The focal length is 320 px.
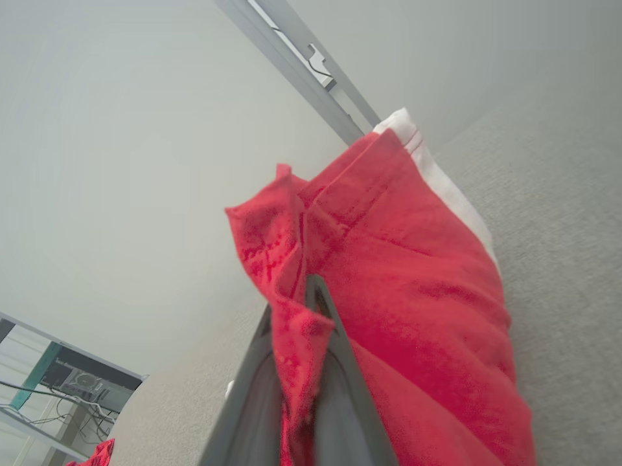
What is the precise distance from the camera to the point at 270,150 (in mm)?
588

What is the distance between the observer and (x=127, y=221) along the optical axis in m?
0.655

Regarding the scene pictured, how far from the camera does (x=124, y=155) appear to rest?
583mm

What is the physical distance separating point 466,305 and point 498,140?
191 millimetres

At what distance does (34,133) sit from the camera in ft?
1.817

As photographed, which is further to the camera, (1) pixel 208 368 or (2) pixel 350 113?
(2) pixel 350 113

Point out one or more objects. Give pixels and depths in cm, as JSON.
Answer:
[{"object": "red cloth", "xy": [400, 272], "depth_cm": 12.4}]

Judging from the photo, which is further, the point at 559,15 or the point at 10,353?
the point at 10,353

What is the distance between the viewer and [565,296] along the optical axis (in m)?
0.150

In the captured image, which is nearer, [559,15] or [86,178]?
[559,15]

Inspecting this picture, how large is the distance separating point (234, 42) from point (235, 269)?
1.453ft

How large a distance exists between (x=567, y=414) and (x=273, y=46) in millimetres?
550

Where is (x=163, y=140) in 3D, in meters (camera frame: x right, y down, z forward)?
(-0.264, -0.166, 0.572)

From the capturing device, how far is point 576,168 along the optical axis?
0.629ft

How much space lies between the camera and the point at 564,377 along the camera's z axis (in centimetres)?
13.0

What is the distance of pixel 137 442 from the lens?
390 millimetres

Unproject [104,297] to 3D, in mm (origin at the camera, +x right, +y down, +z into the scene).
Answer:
(-523, 162, 769)

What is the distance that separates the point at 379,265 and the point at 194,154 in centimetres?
54.5
